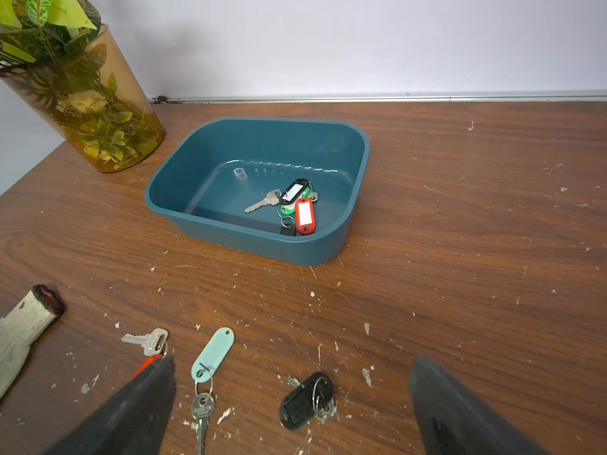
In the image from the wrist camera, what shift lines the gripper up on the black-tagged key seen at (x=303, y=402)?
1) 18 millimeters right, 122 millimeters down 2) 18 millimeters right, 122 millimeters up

1

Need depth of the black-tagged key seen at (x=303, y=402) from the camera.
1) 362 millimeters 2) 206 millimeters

2

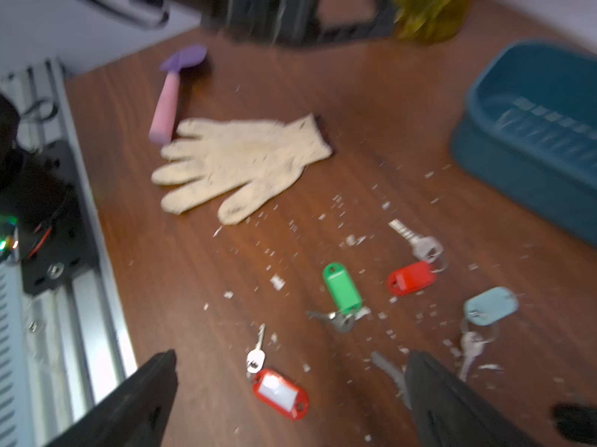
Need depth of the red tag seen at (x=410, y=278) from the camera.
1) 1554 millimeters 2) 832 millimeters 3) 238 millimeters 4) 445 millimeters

3

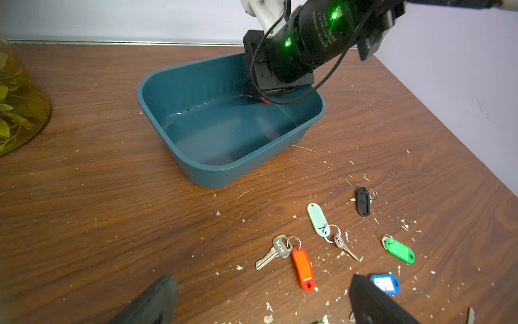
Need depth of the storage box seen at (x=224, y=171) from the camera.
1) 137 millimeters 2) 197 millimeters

2

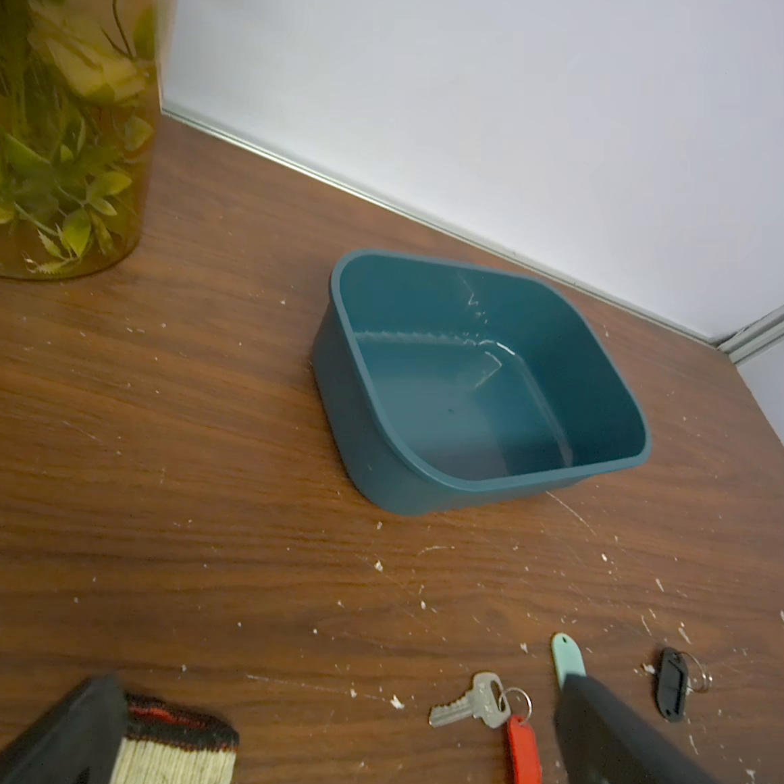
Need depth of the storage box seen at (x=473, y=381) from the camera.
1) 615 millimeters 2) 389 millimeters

2

